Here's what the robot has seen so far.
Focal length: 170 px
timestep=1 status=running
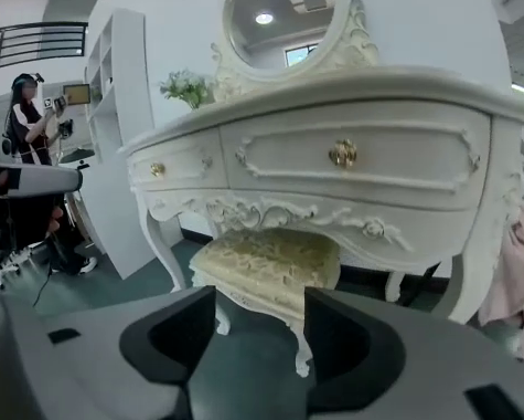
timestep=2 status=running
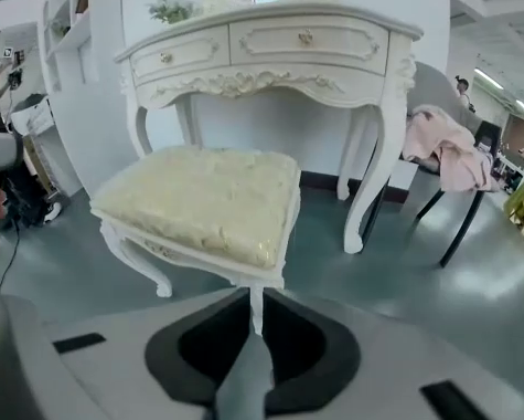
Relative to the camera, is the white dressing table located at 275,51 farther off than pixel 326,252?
No.
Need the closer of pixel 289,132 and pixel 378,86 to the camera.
pixel 378,86
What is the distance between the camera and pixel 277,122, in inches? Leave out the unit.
32.5
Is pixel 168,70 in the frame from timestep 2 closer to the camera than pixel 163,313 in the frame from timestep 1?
No.
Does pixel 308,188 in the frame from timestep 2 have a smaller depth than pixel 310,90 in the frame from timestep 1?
No.
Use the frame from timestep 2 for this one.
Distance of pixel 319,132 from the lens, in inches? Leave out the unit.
31.7
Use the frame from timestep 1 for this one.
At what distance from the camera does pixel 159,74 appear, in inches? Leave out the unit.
29.2
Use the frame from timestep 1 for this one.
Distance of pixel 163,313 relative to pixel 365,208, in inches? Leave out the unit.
8.6
